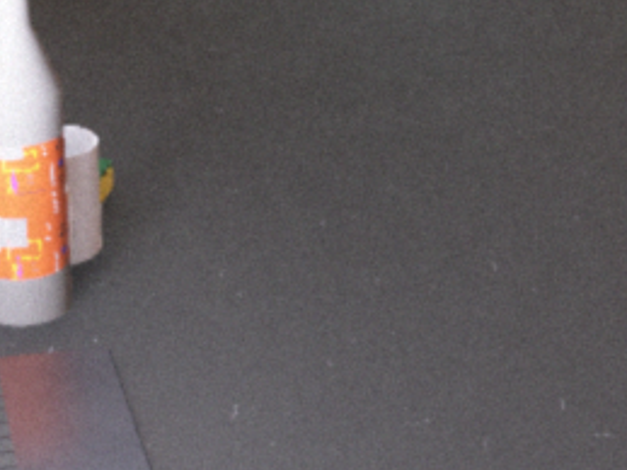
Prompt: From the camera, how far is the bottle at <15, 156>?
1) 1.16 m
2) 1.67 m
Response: 1)

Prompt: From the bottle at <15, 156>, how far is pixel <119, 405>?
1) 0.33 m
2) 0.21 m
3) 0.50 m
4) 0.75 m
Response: 2)

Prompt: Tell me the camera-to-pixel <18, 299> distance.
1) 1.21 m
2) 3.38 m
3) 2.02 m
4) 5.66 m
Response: 1)

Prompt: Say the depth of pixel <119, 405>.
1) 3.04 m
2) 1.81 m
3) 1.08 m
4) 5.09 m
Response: 3)

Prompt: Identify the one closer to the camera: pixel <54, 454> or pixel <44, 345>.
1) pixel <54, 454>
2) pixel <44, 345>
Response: 1)

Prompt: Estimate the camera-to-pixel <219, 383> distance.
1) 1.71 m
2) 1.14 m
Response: 2)

